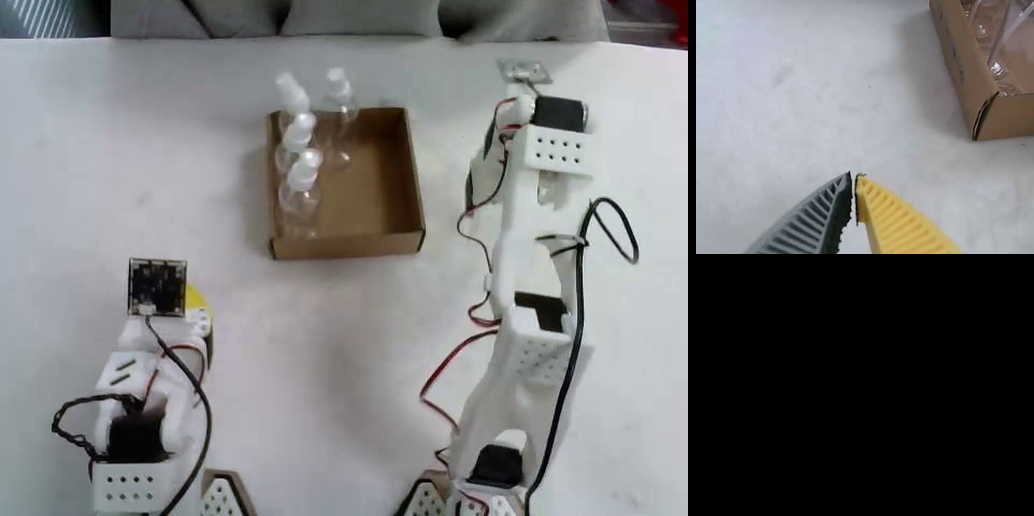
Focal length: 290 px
**The surface at (854,32) and the surface at (951,218): which one is nearer to the camera?
a. the surface at (854,32)
b. the surface at (951,218)**
b

**How far away does the surface at (699,42) sit from the point where this was shot?
a. 0.297 metres
b. 0.576 metres**
a

**Checking: how far is the surface at (699,42) from the surface at (1022,96)?
a. 0.144 metres
b. 0.292 metres
c. 0.205 metres**
b

